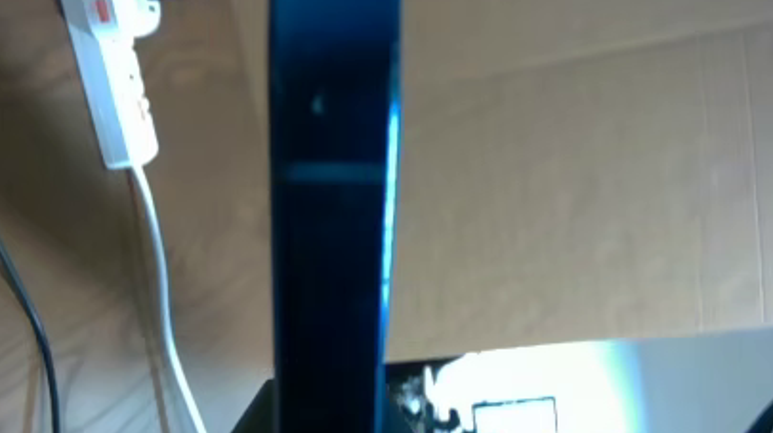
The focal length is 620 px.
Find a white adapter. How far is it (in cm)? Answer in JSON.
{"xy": [109, 10], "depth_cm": 45.5}
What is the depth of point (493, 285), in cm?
91.9
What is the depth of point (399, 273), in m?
0.951
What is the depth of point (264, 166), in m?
0.941
